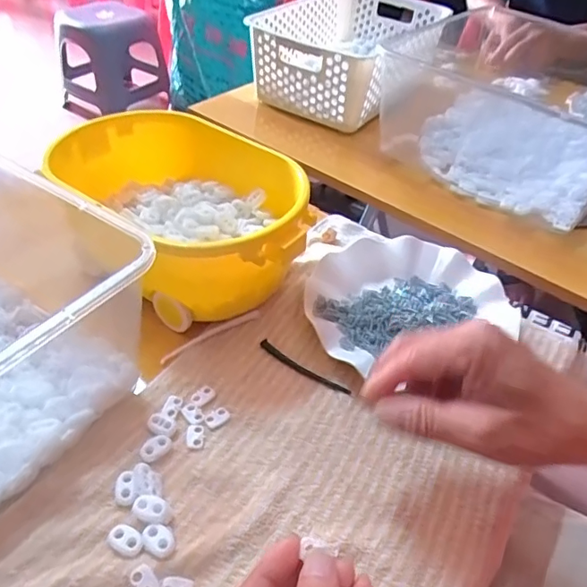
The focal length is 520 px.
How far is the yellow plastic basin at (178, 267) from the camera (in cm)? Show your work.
Opposite edges: (103, 116), (258, 306)
Actual size ≈ 22.6 cm
Apparent size = √((258 − 103)² + (306 − 116)²) = 245 px
Depth = focal length × actual size / apparent size = 520 × 22.6 / 245 = 48.0 cm
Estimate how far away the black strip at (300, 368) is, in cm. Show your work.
Opposite edges: (260, 341), (348, 395)
Actual size ≈ 8.4 cm
Apparent size = √((348 − 260)² + (395 − 341)²) = 103 px
Depth = focal length × actual size / apparent size = 520 × 8.4 / 103 = 42.4 cm
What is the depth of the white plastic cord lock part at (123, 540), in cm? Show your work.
Opposite edges: (107, 540), (142, 540)
Actual size ≈ 2.2 cm
Apparent size = 142 − 107 = 35 px
Depth = focal length × actual size / apparent size = 520 × 2.2 / 35 = 32.7 cm
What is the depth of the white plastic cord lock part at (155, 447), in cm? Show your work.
Opposite edges: (141, 458), (170, 438)
Actual size ≈ 2.5 cm
Apparent size = √((170 − 141)² + (458 − 438)²) = 35 px
Depth = focal length × actual size / apparent size = 520 × 2.5 / 35 = 37.1 cm
